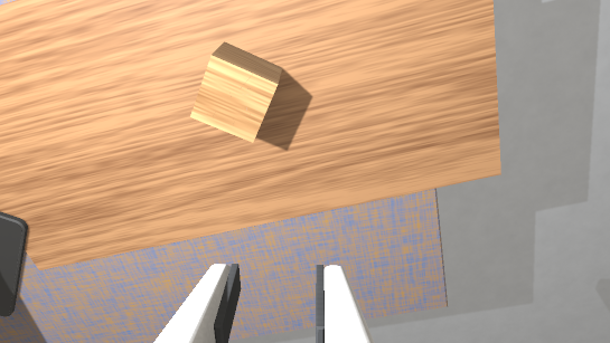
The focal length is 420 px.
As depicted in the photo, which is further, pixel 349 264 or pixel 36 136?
pixel 349 264

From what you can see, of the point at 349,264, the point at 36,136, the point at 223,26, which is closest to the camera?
the point at 223,26

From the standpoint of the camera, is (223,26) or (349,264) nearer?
(223,26)

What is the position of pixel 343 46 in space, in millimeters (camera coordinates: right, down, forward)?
(33, -107, 361)

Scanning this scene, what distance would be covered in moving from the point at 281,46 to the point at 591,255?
1.757 meters

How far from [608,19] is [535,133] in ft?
1.252

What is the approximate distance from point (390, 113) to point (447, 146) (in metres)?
0.067

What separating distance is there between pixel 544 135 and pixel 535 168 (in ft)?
0.400

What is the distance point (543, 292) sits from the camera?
1.715 meters

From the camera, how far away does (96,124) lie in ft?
1.305

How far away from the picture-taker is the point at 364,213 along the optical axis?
44.0cm

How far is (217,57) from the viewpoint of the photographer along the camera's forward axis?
315 mm

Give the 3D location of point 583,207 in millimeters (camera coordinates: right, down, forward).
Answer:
(1022, 131, 1526)

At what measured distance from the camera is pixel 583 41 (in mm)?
1261

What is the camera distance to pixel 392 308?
0.501 m

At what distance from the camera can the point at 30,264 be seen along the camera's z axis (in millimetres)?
478

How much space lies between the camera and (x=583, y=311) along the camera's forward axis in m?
1.760

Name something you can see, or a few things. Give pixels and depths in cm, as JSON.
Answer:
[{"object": "cube", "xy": [236, 92], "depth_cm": 32.6}]
